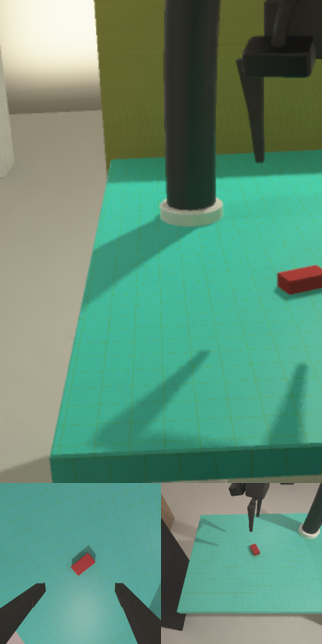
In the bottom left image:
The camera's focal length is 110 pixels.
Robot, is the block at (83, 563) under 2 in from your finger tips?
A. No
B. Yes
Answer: A
